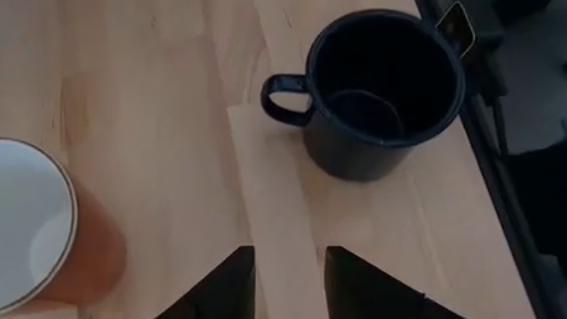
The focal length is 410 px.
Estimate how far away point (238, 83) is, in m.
0.36
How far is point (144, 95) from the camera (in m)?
0.35
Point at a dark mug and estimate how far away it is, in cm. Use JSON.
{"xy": [383, 81], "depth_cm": 33.3}
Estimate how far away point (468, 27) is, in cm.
32.2
